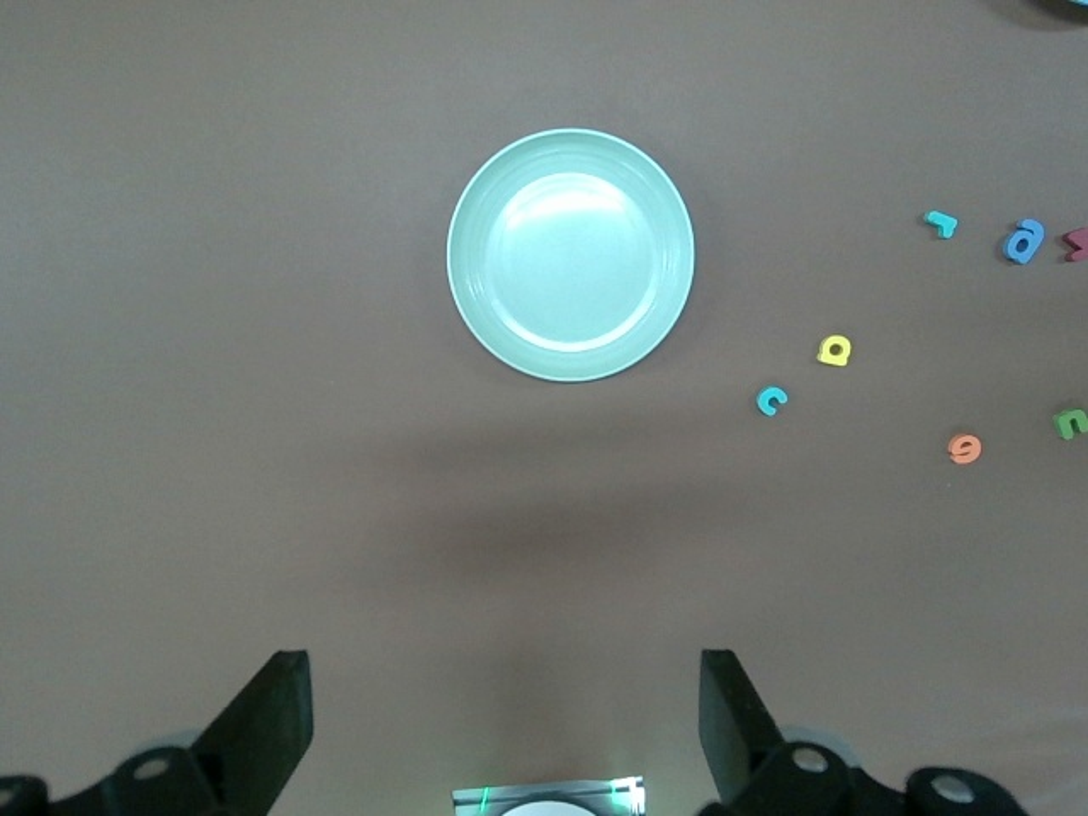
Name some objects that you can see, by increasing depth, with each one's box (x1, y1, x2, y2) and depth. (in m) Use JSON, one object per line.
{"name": "blue letter", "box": [923, 211, 957, 240], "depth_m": 0.534}
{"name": "light green plate", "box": [447, 129, 694, 381], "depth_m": 0.541}
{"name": "blue letter", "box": [1005, 219, 1046, 265], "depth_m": 0.543}
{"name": "blue letter", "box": [756, 386, 789, 416], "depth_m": 0.568}
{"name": "orange letter", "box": [949, 434, 983, 464], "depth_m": 0.580}

